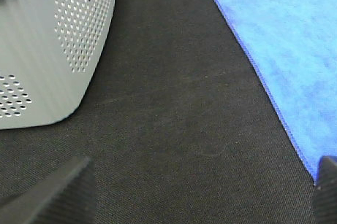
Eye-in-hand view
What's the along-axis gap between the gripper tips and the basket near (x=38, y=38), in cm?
24.3 cm.

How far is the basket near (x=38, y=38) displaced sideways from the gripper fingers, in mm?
156 mm to the left.

